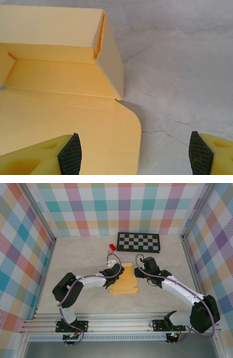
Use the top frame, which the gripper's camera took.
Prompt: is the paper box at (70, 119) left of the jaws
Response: Yes.

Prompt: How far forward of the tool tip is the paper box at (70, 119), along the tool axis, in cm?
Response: 11.8

